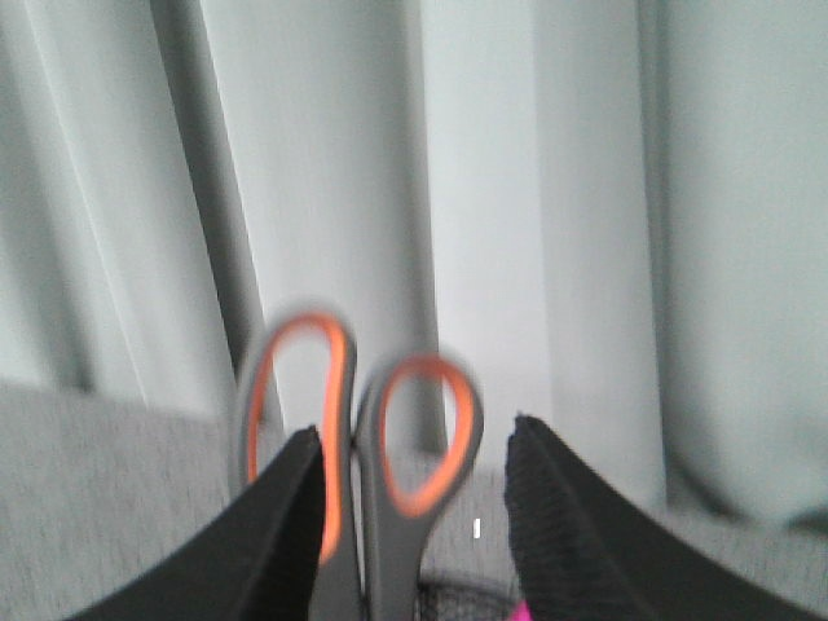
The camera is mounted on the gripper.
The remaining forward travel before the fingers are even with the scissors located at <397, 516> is 5.3 centimetres.
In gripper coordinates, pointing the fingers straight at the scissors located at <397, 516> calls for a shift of 0.6 centimetres to the left and 5.5 centimetres down.
